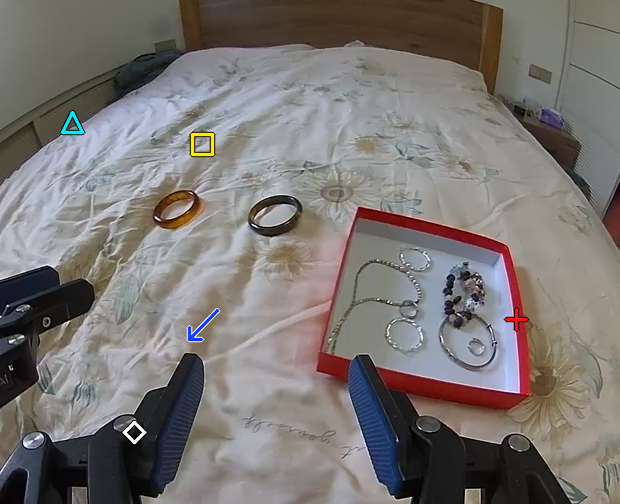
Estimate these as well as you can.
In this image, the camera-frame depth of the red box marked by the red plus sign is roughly 297 millimeters.
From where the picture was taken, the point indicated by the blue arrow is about 307 millimeters away.
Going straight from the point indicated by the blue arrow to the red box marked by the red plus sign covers 350 millimeters.
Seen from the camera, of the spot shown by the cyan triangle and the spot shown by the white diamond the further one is the spot shown by the cyan triangle.
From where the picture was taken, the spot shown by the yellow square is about 651 millimeters away.
